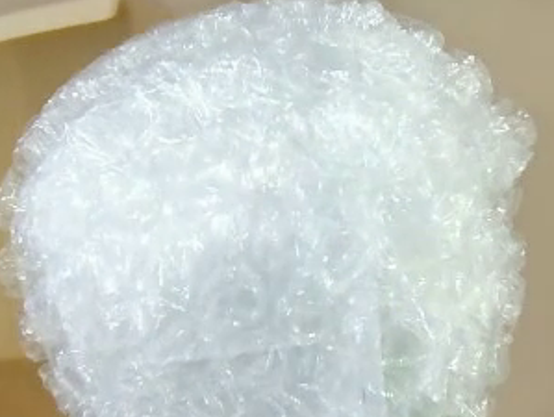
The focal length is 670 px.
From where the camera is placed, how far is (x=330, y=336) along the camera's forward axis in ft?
0.287

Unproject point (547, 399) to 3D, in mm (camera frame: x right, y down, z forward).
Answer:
(192, 135, 439)

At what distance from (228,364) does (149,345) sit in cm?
1.1

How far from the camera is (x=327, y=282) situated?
86 mm

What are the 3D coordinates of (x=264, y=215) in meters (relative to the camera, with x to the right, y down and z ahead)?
(-0.002, 0.001, 0.086)

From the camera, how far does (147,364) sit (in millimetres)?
90

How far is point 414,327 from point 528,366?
0.388 m

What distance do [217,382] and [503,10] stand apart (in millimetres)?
365

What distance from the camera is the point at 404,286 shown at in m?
0.089

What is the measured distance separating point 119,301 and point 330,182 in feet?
0.107

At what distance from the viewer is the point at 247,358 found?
0.088 metres

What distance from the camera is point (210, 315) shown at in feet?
0.287

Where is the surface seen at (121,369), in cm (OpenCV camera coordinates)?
(-2.2, 2.3, 9.1)

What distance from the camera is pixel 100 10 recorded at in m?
0.313

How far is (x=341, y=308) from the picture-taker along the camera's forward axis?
0.285ft

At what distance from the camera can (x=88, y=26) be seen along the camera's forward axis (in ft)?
1.321

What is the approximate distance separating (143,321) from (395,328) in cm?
3.4

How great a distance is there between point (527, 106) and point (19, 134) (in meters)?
0.327
